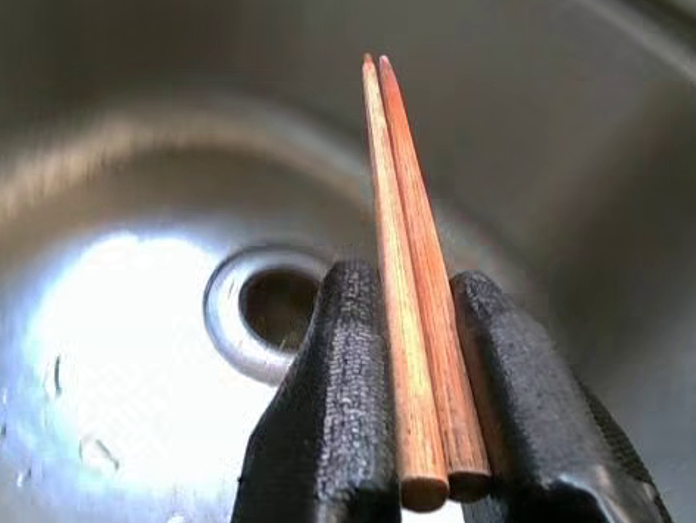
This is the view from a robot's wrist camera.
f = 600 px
- pixel (147, 316) observed depth: 35.2 centimetres
- measured depth of pixel (103, 345): 33.6 centimetres
- depth at pixel (343, 170): 43.4 centimetres
- estimated depth of pixel (658, 102): 30.0 centimetres
- pixel (512, 64) depth estimate: 34.0 centimetres
- camera range to pixel (290, 3): 37.4 centimetres
